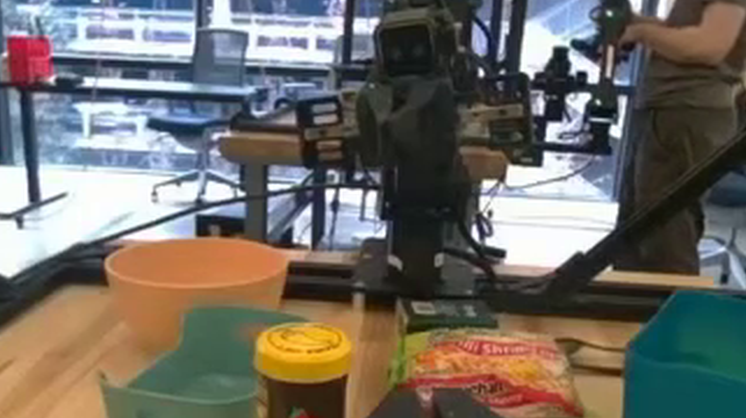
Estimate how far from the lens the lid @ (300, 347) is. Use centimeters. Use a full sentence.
The lid @ (300, 347) appears at a camera distance of 36.8 centimeters.

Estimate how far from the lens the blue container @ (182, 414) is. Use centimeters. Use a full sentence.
The blue container @ (182, 414) appears at a camera distance of 42.2 centimeters.

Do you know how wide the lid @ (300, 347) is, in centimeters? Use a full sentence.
The width of the lid @ (300, 347) is 4.6 centimeters.

